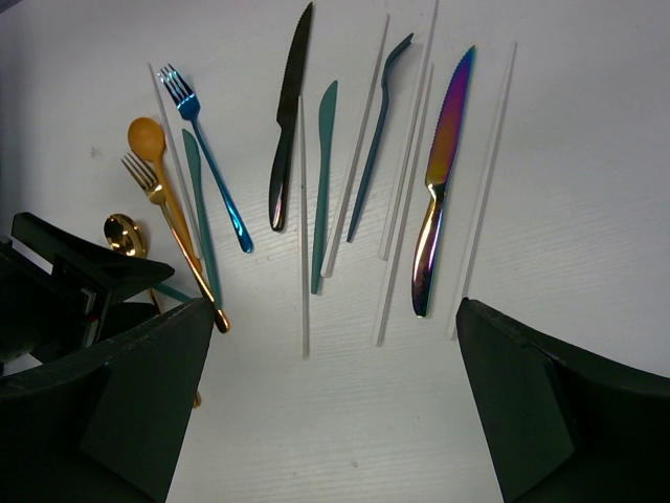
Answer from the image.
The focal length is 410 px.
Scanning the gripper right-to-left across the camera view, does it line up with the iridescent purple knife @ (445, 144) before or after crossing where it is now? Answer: Before.
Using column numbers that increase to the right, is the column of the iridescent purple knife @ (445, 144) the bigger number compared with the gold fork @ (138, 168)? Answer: Yes.
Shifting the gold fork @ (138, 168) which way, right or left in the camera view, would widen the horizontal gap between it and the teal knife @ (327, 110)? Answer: Left.
